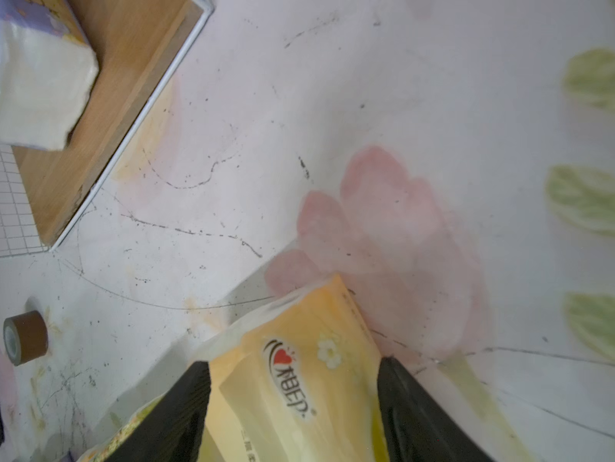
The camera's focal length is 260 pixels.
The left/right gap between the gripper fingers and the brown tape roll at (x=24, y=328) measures 12.9 inches left.
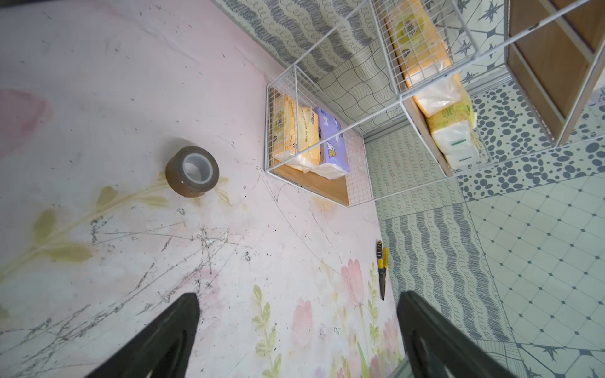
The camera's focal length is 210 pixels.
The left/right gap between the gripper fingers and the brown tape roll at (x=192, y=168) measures 5.2 inches left.
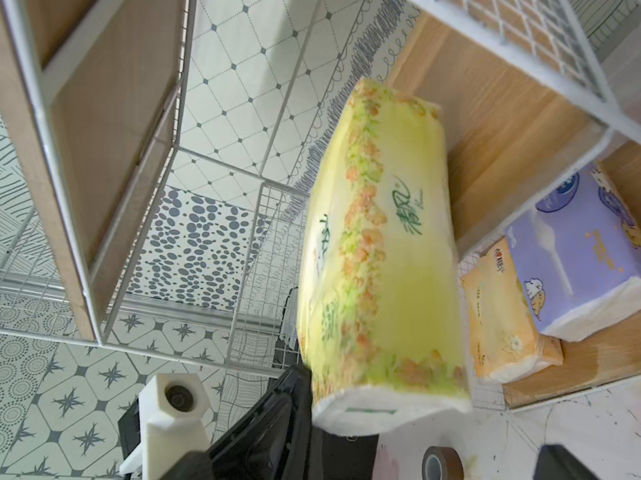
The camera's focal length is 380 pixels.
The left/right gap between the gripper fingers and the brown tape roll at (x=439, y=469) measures 3.4 inches right.
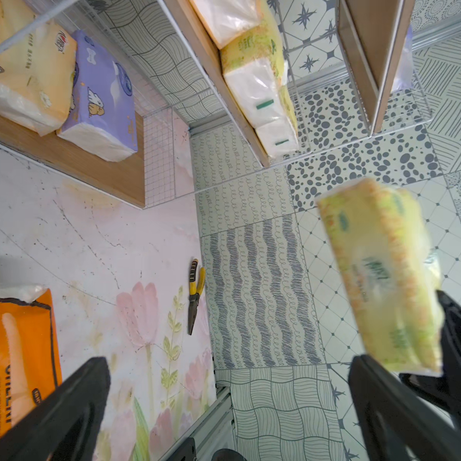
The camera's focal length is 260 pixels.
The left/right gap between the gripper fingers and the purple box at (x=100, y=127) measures 6.7 inches left.
